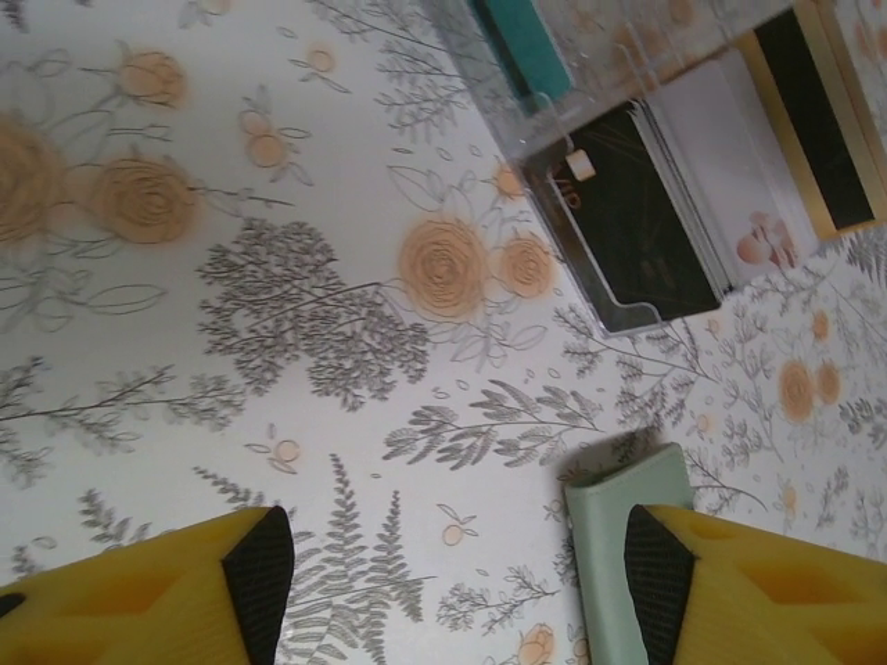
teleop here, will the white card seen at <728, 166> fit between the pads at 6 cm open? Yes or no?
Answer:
Yes.
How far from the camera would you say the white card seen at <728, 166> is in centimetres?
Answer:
21.2 cm.
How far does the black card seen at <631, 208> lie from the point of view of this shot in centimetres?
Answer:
21.8 cm.
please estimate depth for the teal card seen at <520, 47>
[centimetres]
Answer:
21.1 cm.
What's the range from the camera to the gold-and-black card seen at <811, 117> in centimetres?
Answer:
19.9 cm.
